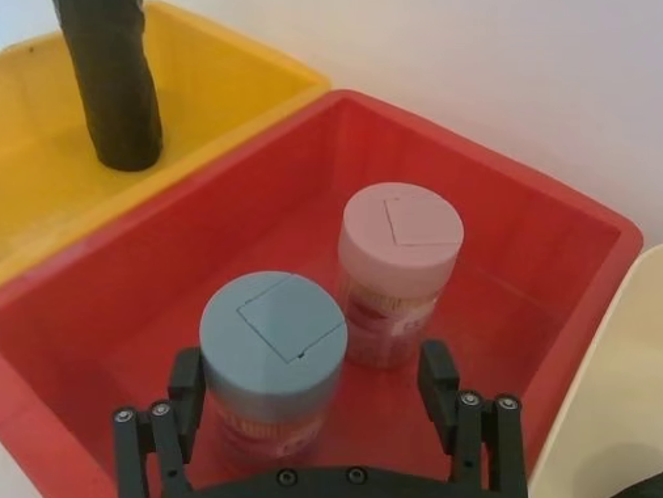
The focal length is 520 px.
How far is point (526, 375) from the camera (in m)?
0.259
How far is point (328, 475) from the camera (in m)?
0.113
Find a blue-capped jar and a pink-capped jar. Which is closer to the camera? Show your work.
Blue-capped jar: at (270, 351), depth ≈ 16.6 cm
Pink-capped jar: at (400, 268), depth ≈ 19.9 cm
Compare the depths: 16.6 < 19.9
Closer: blue-capped jar
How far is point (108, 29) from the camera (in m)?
0.263
